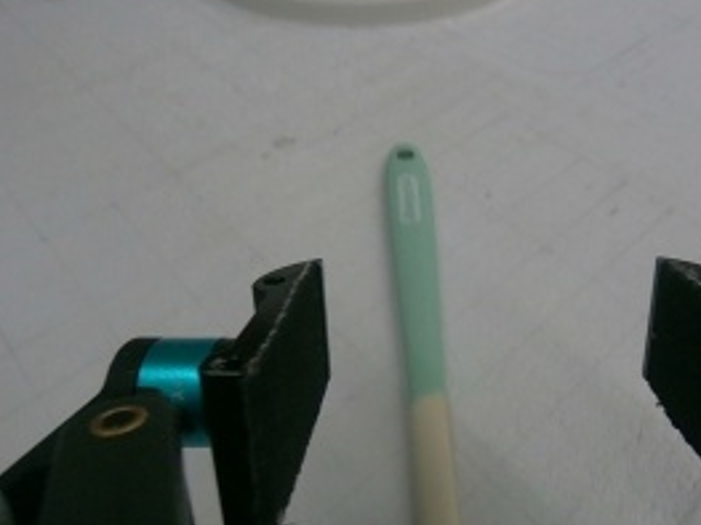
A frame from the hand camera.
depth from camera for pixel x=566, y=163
From where the picture was taken, pixel x=566, y=163 is about 213 millimeters away.

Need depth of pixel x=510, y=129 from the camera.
The range from the camera to pixel x=510, y=129 is 229 millimeters.

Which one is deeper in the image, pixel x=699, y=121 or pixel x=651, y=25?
Comparing pixel x=699, y=121 and pixel x=651, y=25, the more distant object is pixel x=651, y=25.

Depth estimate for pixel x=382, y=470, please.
Pixel x=382, y=470 appears at a camera distance of 143 millimeters.

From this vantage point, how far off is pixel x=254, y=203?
The distance between the lens and pixel x=254, y=203 is 211 millimeters.

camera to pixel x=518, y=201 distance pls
Pixel x=518, y=201 is at a depth of 202 millimeters.

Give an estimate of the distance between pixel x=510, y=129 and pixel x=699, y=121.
A straight line from pixel x=510, y=129 to pixel x=699, y=121 would be 81 millimeters long.

